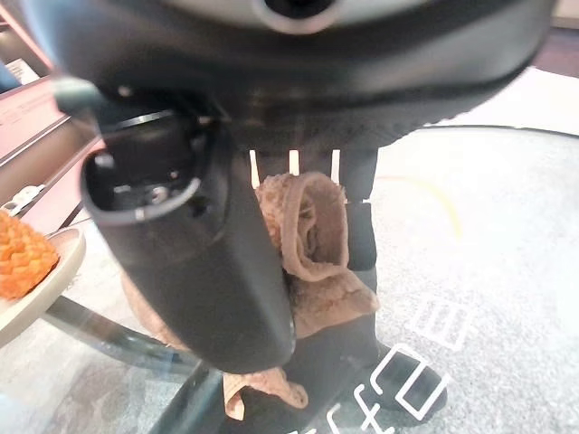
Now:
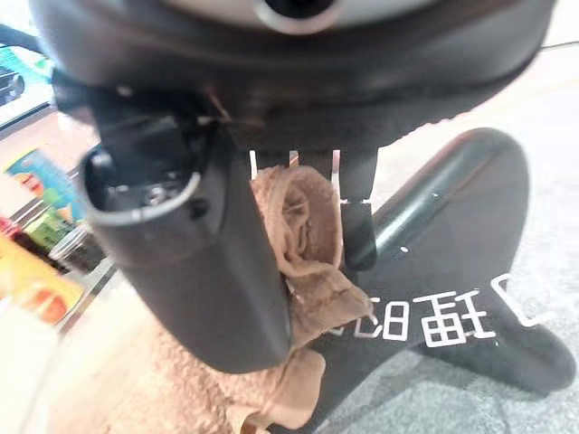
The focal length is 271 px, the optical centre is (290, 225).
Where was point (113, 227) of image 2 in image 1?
on the gripper
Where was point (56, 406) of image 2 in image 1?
out of view
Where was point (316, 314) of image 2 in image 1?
moved
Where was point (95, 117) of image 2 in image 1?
on the gripper
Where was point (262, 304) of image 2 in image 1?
moved
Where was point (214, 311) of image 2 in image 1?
on the gripper
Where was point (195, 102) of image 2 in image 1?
on the gripper
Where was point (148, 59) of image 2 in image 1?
on the gripper
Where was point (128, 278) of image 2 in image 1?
on the gripper
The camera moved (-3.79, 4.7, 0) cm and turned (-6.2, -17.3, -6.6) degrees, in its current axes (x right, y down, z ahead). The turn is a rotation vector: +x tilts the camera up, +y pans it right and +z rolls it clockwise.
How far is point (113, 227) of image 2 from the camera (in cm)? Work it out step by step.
Match in image 1: it moves with the camera, so can't triangulate
Depth by eye ≈ 5.0 cm
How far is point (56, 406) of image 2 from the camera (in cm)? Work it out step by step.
Match in image 1: out of view, so can't triangulate
Depth by eye ≈ 12.0 cm
